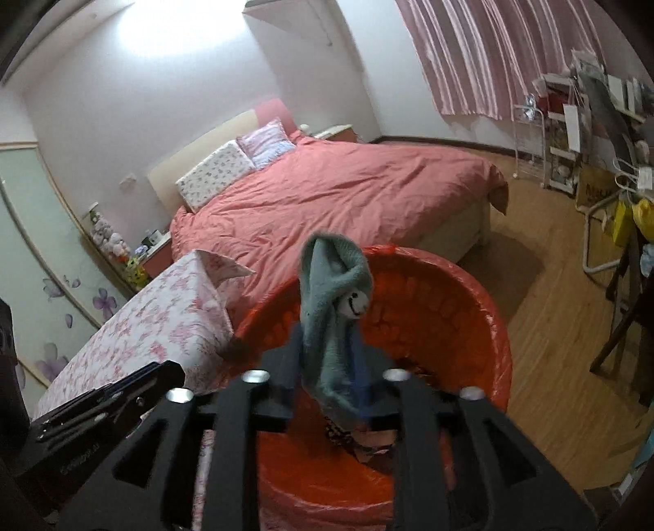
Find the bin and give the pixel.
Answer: (497, 327)
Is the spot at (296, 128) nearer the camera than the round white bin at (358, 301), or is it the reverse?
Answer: Round white bin not visible.
